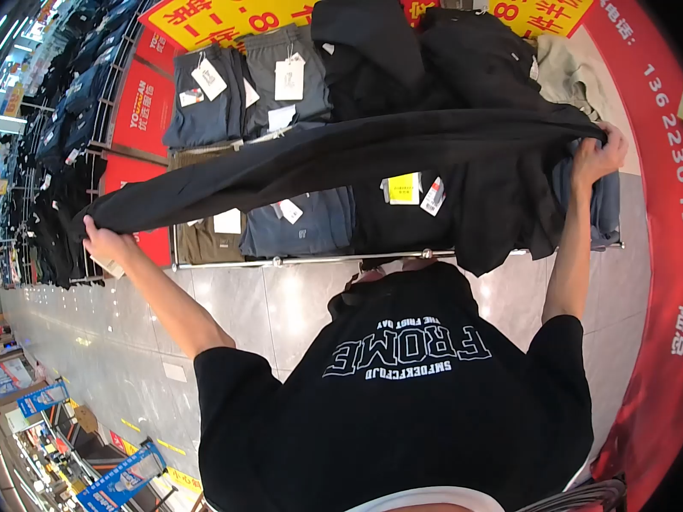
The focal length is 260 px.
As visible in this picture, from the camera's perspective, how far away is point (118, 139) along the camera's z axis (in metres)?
0.98

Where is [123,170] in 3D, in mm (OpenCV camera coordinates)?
(-1233, -495, 1053)

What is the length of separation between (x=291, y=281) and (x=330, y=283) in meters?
0.23

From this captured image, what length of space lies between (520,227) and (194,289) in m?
1.85

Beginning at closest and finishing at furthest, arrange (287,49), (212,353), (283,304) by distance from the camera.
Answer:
(212,353) < (287,49) < (283,304)

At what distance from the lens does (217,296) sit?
5.220ft

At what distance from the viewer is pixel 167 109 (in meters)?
1.31

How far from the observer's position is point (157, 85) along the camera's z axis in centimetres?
117.4

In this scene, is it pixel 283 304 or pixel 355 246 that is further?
pixel 283 304

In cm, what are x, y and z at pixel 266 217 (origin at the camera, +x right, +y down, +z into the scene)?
(-18.9, -9.7, 64.7)

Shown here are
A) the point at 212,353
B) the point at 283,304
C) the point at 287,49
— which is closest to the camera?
the point at 212,353

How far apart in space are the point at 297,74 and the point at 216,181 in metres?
0.48

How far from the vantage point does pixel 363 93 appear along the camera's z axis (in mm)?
518

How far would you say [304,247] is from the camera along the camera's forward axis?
66.0 cm

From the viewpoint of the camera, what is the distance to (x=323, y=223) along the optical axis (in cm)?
64.5

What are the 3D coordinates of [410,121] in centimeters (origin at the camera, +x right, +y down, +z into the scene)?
(9.5, -18.0, 31.0)

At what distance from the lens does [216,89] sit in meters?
0.58

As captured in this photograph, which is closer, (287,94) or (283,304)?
(287,94)

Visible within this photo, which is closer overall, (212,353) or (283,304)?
(212,353)

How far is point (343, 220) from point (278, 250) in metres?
0.18

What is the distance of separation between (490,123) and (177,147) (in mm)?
804

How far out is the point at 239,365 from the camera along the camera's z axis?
35.0 centimetres

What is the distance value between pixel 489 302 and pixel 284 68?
1.46 metres
